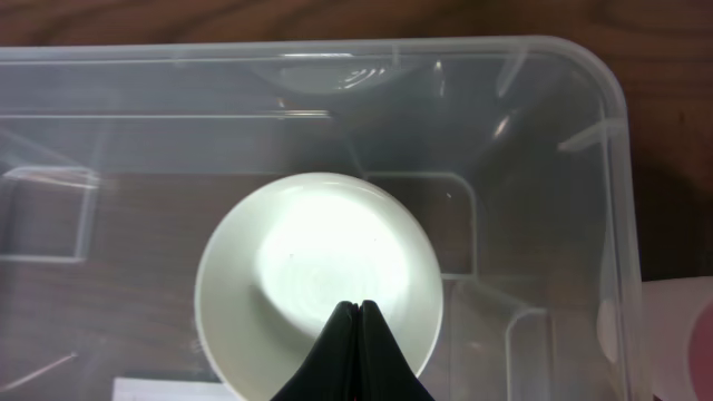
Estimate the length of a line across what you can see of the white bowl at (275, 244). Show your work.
Real size ≈ 11.7 cm
Opposite edges: (195, 301), (436, 262)
Apparent size = √((436 - 195)² + (301 - 262)²) = 244 px
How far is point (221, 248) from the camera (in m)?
0.184
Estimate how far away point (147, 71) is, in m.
0.141
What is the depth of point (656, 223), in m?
0.234
